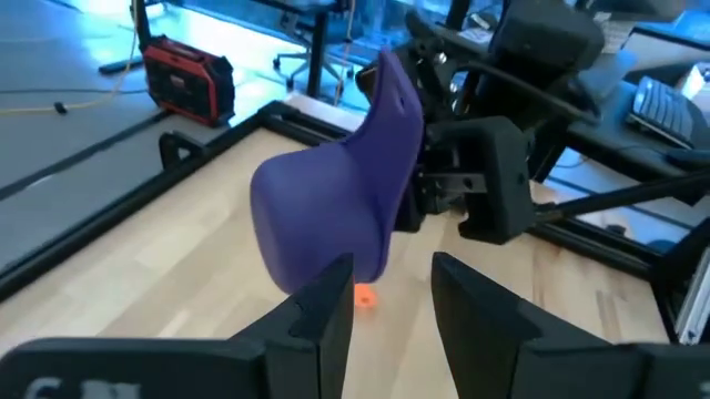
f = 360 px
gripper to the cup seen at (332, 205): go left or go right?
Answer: left
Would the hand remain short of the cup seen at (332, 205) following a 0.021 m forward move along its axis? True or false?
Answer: true
